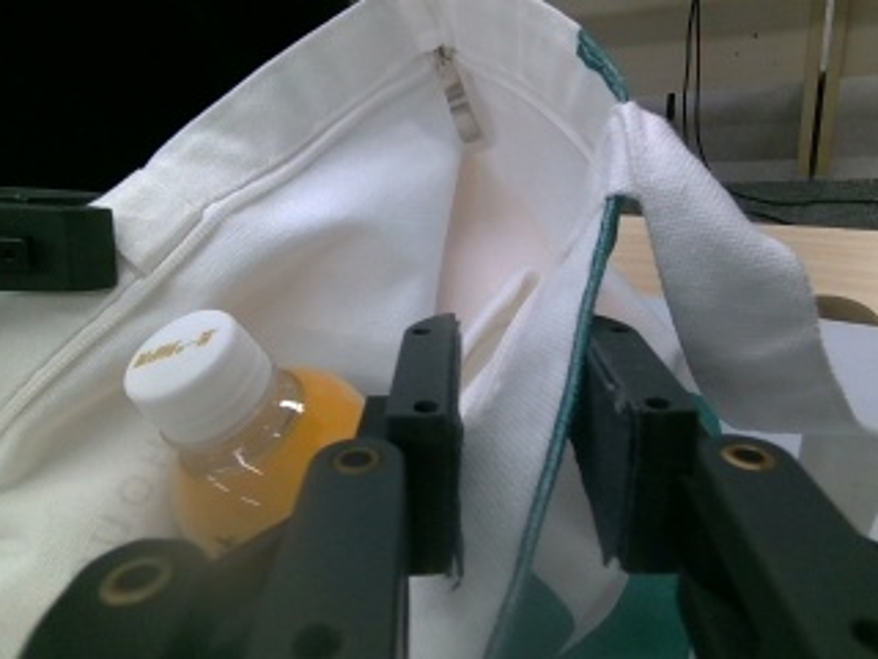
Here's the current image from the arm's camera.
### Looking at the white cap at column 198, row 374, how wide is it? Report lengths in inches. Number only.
1.1

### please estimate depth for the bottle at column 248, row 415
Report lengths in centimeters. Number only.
14.6

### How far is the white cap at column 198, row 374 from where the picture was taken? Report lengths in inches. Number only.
5.4

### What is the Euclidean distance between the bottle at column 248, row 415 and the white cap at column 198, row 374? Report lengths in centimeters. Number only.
1.7

